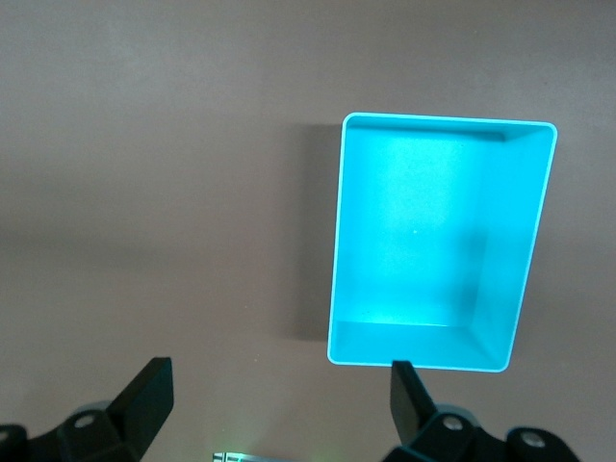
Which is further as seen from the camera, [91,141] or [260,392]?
[260,392]

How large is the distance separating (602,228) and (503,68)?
0.28m

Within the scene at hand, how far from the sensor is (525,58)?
19.15 inches

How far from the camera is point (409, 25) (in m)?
0.48

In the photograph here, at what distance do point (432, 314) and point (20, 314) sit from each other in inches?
26.08

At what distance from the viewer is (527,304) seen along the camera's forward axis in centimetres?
57.4

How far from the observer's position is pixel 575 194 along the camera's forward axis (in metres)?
0.53

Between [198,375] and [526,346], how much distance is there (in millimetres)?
537

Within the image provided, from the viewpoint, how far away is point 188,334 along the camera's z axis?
0.60m

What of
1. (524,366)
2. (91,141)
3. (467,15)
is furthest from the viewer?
(524,366)

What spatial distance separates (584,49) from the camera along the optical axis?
482 millimetres

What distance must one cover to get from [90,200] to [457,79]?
21.65 inches

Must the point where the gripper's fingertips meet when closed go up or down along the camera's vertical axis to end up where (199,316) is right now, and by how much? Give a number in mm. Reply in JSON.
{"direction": "down", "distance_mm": 74}

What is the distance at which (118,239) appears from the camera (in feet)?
1.85

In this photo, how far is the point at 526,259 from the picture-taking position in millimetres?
432

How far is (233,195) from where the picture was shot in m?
0.54

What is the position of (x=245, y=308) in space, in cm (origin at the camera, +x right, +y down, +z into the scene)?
(-10.2, 12.0, 58.8)

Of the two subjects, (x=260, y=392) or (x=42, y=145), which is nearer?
(x=42, y=145)

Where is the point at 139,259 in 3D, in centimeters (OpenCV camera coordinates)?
(-26.4, 4.1, 57.2)

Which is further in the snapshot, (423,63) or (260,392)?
(260,392)

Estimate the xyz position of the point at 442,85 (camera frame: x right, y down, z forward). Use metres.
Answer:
(0.177, -0.198, 0.498)

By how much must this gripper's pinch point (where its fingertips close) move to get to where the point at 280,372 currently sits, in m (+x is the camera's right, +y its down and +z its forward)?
(-0.039, 0.172, 0.453)

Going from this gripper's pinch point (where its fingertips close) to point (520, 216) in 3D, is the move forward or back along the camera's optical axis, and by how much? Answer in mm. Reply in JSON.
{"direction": "forward", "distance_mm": 289}

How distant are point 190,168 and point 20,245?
0.30 m

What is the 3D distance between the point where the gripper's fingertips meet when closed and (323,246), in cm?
39.8

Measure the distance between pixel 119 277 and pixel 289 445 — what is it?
40.8 cm

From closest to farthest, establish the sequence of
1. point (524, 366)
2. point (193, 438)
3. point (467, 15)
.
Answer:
point (467, 15), point (524, 366), point (193, 438)
